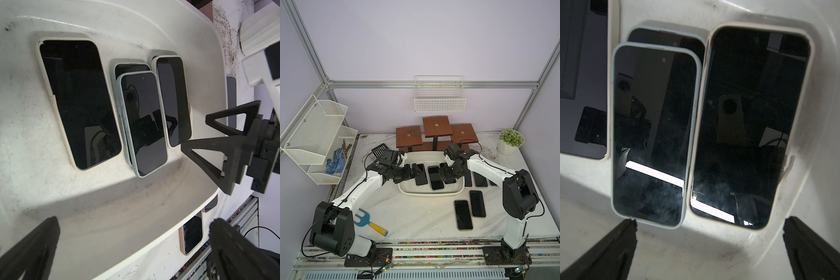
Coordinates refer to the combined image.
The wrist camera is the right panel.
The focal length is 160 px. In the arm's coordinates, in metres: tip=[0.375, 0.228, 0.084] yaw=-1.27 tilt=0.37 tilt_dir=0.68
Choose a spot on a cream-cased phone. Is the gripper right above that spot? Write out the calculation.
Cream-cased phone: pixel (749, 126)
Where the gripper would land: (717, 191)
Offset right in the picture ≈ 0.026 m
Offset up in the picture ≈ 0.056 m
Picture right, in the arm's axes = (cos(yaw), sin(yaw)) = (cos(-1.27), sin(-1.27)) = (0.296, -0.955)
Picture up, in the arm's axes = (-sin(yaw), cos(yaw)) = (0.955, 0.296)
Move = offset right × picture right + offset up × picture up = 0.026 × (0.296, -0.955) + 0.056 × (0.955, 0.296) = (0.061, -0.008) m
Target = tip + move = (0.375, 0.228) + (0.061, -0.008) = (0.436, 0.220) m
Length of the move = √(0.061² + (-0.008)²) = 0.062 m
Lined up (within 0.02 m)? 0.062 ≥ 0.02, so no
